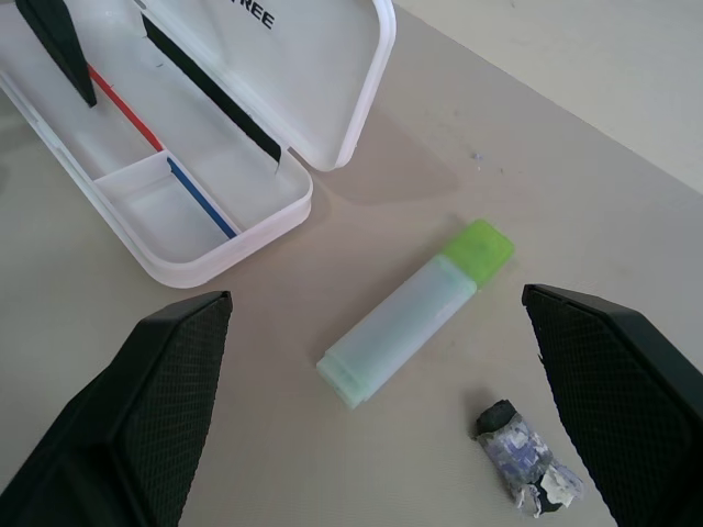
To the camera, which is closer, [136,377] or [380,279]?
[136,377]

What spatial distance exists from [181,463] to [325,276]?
128 mm

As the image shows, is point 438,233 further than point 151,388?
Yes

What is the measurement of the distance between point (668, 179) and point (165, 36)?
1.016 feet

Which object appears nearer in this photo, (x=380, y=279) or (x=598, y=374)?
(x=598, y=374)

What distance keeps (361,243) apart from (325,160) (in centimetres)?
4.2

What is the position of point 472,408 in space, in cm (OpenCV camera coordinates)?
(5.1, 5.8, 17.2)

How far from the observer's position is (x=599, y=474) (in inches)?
2.89

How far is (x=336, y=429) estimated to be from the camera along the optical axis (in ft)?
0.530

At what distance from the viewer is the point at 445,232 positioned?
21.7 cm

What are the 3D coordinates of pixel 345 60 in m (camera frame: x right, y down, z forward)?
(0.000, -0.077, 0.163)

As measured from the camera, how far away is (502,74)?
30.1 centimetres

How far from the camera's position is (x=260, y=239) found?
0.616ft

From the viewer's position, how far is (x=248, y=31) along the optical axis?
0.652 ft

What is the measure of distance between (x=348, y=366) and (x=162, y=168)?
0.125 meters

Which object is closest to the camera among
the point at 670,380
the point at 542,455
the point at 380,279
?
the point at 670,380

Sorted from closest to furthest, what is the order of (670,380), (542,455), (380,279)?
(670,380) < (542,455) < (380,279)

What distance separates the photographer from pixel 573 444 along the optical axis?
0.266ft

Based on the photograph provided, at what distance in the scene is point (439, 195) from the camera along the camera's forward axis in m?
0.229

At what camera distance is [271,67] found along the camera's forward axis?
0.198m

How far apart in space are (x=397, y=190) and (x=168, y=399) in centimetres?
17.8

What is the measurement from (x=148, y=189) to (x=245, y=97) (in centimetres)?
6.6

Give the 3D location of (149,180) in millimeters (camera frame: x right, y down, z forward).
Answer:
(-91, -39, 200)
